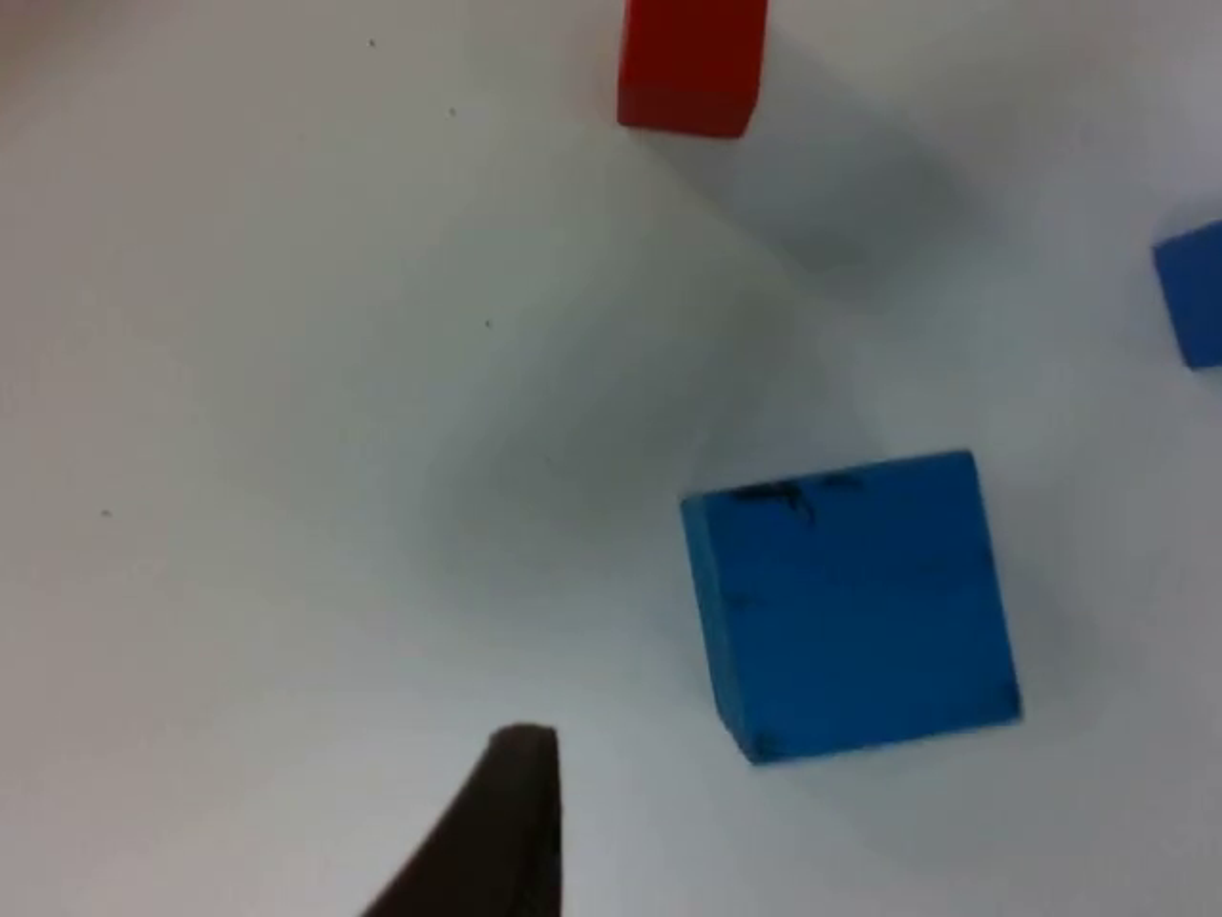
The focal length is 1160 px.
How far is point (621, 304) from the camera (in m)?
0.258
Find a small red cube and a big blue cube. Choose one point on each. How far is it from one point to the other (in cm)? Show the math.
Small red cube: at (692, 65), depth ≈ 23.2 cm
Big blue cube: at (854, 602), depth ≈ 20.7 cm
Offset across the image ≈ 10.8 cm
Depth offset = 23.2 - 20.7 = 2.5 cm
Distance = sqrt(offset across the image^2 + depth offset^2) = sqrt(10.8^2 + 2.5^2) = 11.1 cm
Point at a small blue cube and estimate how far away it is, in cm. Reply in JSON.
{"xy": [1194, 291], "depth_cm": 24.9}
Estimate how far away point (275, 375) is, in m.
0.254
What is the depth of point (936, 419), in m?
0.259
